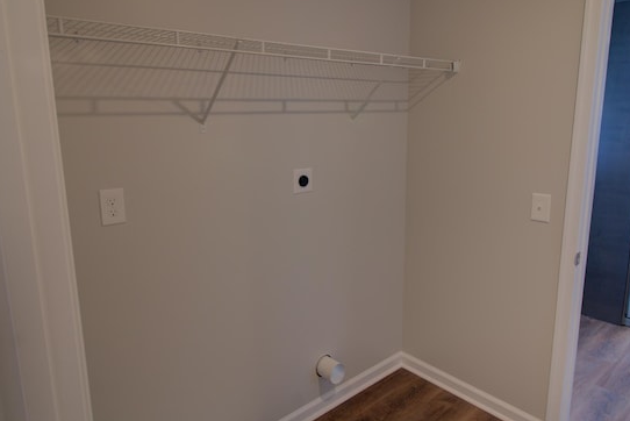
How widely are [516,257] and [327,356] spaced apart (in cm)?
105

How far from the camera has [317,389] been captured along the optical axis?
224 centimetres

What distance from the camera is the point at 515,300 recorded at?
211 cm

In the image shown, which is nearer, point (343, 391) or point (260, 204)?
point (260, 204)

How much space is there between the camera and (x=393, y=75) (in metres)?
2.26

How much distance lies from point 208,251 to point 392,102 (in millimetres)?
1255

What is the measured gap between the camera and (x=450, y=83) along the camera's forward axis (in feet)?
7.14

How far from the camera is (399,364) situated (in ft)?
8.76

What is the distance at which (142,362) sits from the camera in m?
1.59

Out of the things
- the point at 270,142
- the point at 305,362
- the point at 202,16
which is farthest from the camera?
the point at 305,362

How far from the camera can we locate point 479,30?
2026 millimetres

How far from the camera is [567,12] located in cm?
175

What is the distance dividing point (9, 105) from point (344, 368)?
218cm

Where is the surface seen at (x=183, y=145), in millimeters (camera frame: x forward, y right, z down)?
(1551, -474, -232)

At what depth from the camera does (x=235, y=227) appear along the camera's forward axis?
1756 mm

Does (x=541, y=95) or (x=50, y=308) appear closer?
(x=50, y=308)

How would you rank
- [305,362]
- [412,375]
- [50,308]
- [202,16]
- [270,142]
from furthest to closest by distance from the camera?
[412,375] → [305,362] → [270,142] → [202,16] → [50,308]

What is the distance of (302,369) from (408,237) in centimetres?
94

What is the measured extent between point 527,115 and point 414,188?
70cm

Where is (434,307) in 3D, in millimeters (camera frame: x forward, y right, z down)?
(2471, 672, 547)

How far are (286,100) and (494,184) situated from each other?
1072 mm

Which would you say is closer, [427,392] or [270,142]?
[270,142]

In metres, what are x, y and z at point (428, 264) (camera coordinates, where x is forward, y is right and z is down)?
(2.45, 0.64, 0.30)
